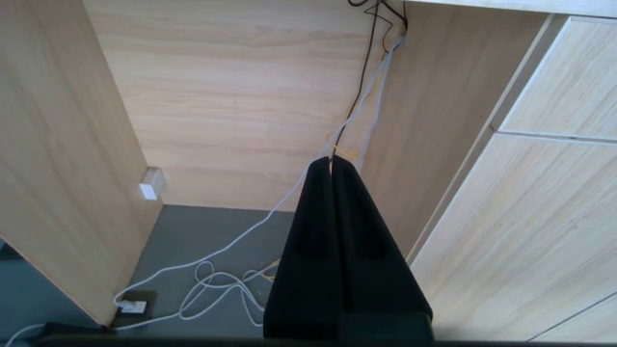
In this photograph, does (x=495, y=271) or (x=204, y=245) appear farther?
(x=204, y=245)

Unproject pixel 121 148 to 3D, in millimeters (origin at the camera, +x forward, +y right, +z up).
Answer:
(921, -525, 99)

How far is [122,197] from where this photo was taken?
0.948 meters

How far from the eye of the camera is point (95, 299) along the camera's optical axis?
2.872ft

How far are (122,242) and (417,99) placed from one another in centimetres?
91.2

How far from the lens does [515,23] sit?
33.3cm

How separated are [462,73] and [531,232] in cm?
26.2

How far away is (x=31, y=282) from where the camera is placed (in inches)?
39.18

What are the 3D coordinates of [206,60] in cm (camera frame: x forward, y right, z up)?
(81.3, -24.9, 31.4)

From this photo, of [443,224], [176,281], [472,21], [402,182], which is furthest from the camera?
[176,281]

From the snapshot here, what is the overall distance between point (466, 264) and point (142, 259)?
97.5 centimetres

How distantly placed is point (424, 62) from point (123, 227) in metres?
0.928

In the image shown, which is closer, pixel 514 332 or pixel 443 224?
pixel 443 224

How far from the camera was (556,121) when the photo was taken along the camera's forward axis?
37.4 centimetres

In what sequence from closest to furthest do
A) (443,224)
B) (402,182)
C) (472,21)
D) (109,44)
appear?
(472,21)
(443,224)
(402,182)
(109,44)

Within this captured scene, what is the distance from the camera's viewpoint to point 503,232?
0.486m

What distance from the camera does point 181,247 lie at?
1096 mm

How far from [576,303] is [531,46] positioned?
0.537 meters

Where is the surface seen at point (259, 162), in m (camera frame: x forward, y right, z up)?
(1.048, -0.146, 0.067)

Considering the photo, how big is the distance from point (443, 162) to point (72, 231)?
2.713 feet

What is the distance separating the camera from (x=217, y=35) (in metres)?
0.769

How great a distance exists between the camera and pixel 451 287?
1.997 ft

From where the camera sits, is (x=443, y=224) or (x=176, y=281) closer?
(x=443, y=224)
